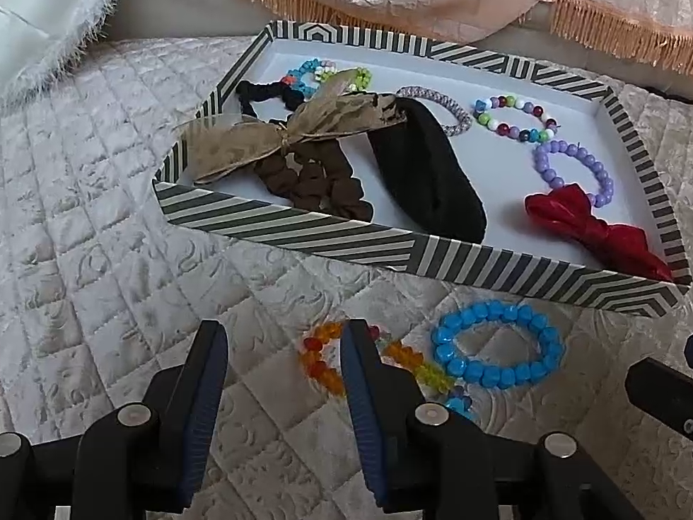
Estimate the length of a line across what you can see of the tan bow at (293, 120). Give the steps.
True size ≈ 11.3 cm
Endpoints: (188, 153), (380, 94)
Size in the image = sqrt((380 - 188)^2 + (153 - 94)^2) = 201 px
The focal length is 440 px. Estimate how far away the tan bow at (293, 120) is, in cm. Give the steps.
Depth = focal length * true size / size in the image = 440 * 11.3 / 201 = 24.7 cm
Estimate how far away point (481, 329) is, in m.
0.206
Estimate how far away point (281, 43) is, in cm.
38.5
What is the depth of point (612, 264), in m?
0.206
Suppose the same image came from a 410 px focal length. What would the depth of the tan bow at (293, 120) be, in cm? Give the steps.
Depth = focal length * true size / size in the image = 410 * 11.3 / 201 = 23.0 cm
